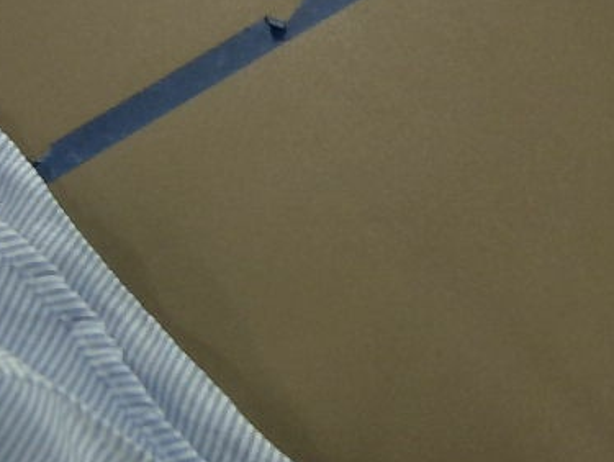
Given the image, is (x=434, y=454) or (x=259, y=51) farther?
(x=259, y=51)

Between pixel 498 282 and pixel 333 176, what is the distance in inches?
1.85

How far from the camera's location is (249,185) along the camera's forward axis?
0.191m

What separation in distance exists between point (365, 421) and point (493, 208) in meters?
0.058

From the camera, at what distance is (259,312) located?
0.597ft

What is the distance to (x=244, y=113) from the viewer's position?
0.645 ft

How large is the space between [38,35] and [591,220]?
155 mm

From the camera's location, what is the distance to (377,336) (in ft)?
0.584

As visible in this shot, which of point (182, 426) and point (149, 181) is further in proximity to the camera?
point (149, 181)

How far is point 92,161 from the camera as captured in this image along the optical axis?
0.197 metres

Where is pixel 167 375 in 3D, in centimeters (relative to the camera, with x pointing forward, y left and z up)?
(17.6, 3.2, -3.4)

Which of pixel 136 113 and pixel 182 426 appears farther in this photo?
pixel 136 113

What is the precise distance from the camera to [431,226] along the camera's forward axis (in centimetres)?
18.4

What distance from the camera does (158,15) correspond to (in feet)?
0.683

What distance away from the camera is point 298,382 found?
17.7cm

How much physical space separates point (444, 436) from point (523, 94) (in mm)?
85

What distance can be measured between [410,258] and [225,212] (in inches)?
1.85

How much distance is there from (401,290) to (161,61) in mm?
90

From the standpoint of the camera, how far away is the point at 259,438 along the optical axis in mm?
171

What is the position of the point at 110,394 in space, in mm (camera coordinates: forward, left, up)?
(175, 45, -38)

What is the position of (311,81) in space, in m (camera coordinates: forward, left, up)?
(0.197, -0.001, 0.039)
